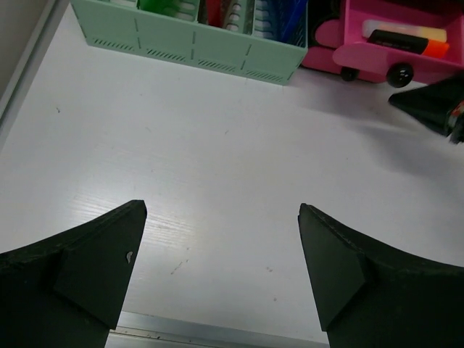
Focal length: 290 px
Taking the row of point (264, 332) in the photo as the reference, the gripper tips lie above it.
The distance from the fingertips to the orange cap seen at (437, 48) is 0.39 m.
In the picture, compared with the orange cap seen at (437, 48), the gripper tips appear lower.
